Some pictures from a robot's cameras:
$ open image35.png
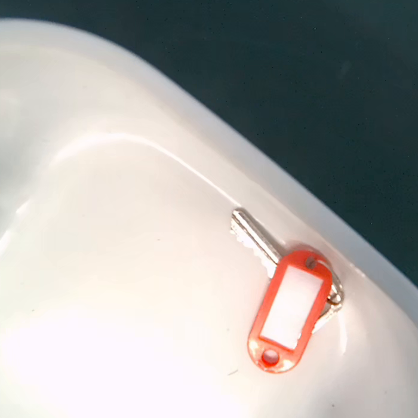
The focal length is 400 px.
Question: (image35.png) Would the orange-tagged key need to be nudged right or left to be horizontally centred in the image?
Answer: Left.

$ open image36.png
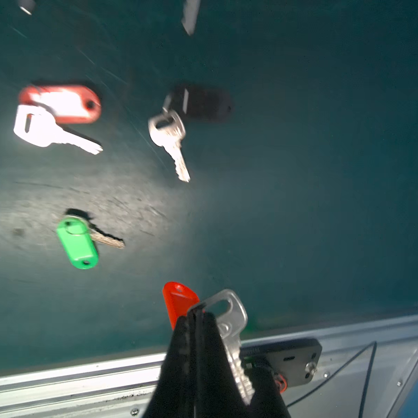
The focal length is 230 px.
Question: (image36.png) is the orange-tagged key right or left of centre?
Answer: Left.

